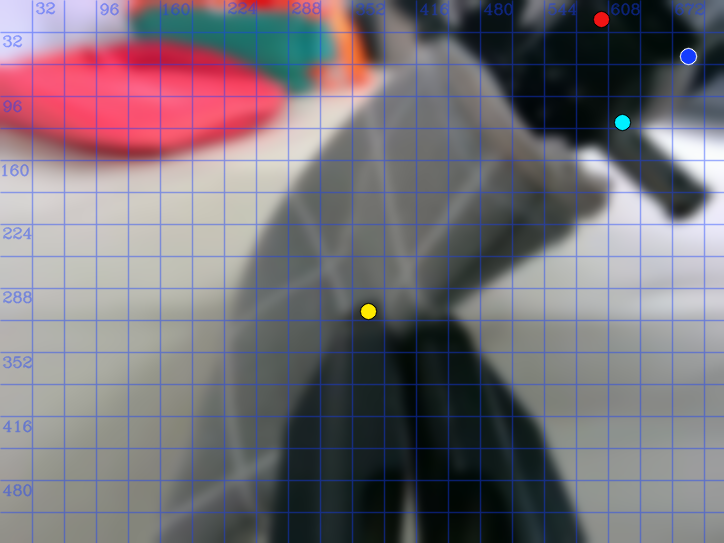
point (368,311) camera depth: 79 mm
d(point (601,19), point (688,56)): 32 mm
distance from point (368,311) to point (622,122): 156 mm
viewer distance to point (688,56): 170 mm
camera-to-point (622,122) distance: 187 mm
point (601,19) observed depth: 169 mm
